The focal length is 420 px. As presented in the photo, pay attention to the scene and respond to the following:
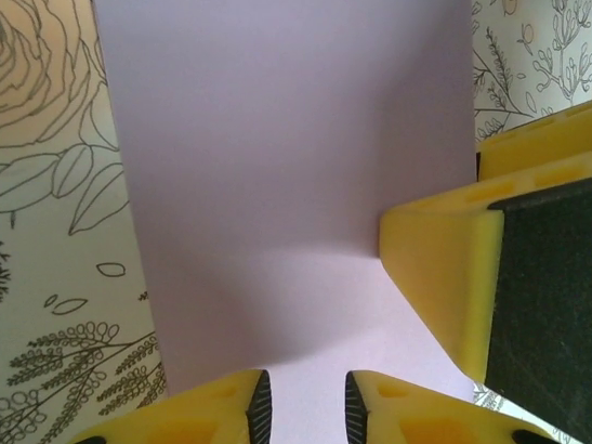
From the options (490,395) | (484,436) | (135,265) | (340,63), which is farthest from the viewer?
(490,395)

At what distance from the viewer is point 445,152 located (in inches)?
5.40

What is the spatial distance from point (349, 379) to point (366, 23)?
9.0cm

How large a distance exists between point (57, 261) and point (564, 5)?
0.206 meters

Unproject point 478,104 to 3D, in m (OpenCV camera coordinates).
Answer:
(0.065, -0.041, 0.149)

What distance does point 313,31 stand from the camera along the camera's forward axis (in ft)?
0.341

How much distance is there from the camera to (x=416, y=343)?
14.3 centimetres

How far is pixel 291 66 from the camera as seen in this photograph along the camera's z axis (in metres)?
0.102

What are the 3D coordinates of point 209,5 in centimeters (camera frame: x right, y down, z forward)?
(-1.8, -4.6, 9.0)

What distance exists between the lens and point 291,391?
117mm

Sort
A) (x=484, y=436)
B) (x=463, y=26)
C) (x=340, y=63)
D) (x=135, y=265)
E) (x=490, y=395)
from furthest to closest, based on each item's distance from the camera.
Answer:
1. (x=490, y=395)
2. (x=463, y=26)
3. (x=340, y=63)
4. (x=135, y=265)
5. (x=484, y=436)

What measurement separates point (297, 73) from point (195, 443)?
83mm

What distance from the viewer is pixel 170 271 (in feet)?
0.305

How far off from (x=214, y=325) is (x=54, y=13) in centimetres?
7.1

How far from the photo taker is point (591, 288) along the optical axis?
0.065m

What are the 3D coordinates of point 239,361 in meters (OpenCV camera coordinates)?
(-0.014, 0.035, 0.106)

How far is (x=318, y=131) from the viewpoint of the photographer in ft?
0.359

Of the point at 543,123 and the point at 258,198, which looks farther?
the point at 543,123

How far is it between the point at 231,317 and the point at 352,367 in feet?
0.158

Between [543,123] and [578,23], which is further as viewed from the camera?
[578,23]

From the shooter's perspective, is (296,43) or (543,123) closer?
(296,43)

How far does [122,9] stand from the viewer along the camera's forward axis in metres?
0.081

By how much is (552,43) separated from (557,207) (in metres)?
0.145
